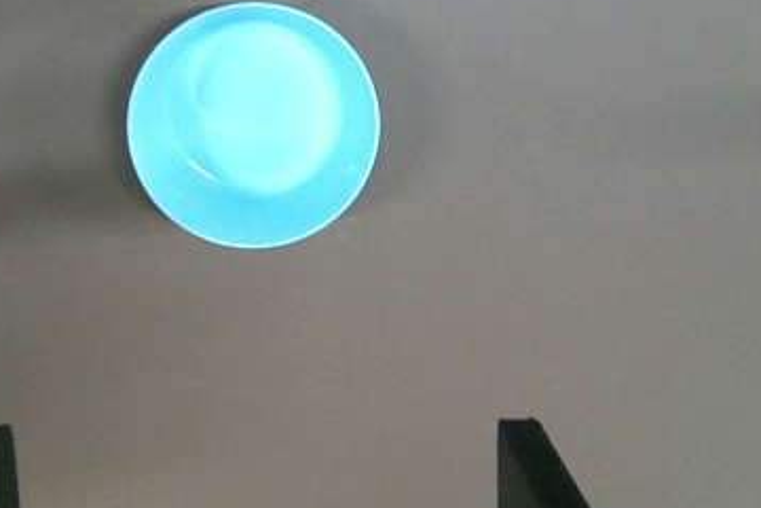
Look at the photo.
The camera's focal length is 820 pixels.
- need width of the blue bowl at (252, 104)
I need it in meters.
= 0.124
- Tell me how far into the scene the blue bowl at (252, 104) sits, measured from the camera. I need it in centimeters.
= 42.4
